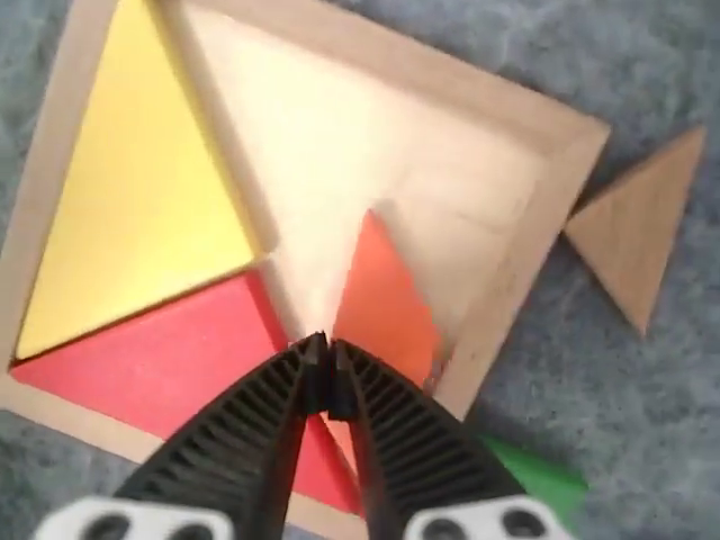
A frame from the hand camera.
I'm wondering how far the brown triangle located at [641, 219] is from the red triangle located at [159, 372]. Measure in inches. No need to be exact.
The distance is about 5 in.
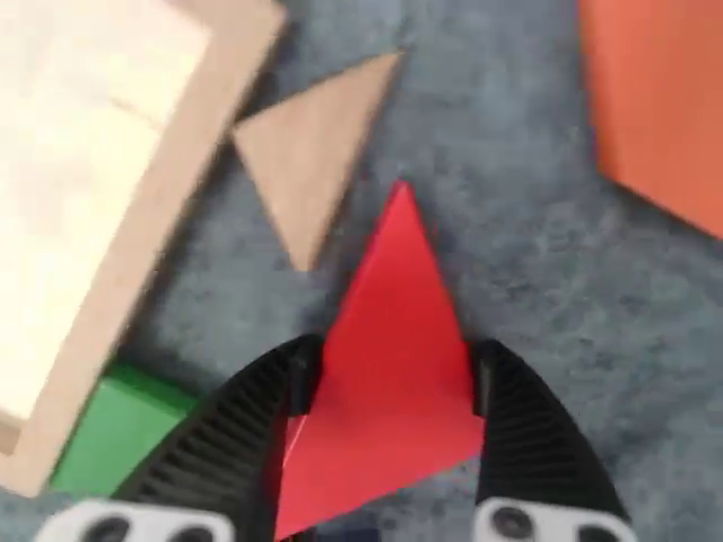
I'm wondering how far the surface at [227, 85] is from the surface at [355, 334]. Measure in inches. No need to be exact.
The distance is about 2 in.
